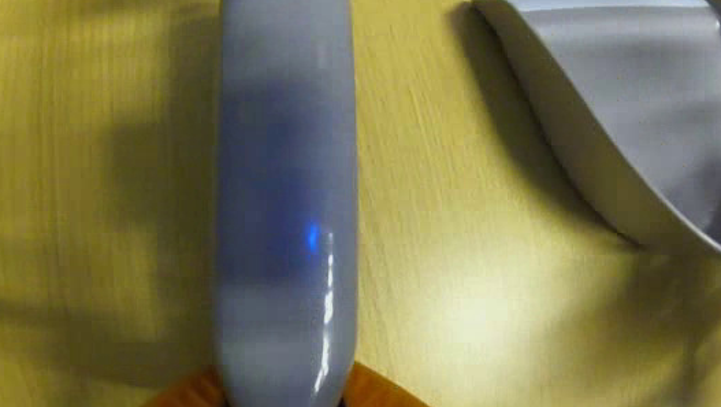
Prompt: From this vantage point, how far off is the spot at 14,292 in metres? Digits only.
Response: 0.126

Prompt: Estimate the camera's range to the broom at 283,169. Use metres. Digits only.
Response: 0.108

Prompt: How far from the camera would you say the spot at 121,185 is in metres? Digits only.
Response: 0.139

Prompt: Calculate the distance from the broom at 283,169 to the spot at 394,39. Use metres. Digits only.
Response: 0.092

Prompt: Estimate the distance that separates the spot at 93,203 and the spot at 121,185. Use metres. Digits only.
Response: 0.013

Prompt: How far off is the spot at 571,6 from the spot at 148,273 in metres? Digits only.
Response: 0.236

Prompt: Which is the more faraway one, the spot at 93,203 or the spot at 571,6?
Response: spot at 571,6

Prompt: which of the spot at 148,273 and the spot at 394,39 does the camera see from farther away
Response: spot at 394,39

